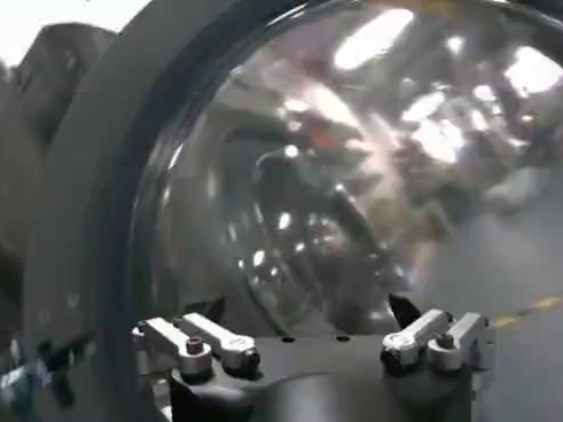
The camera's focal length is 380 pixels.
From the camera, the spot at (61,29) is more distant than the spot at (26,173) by 0.147 metres.
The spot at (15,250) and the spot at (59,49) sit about 0.307 metres from each other.
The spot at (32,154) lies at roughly 0.366 metres from the camera.
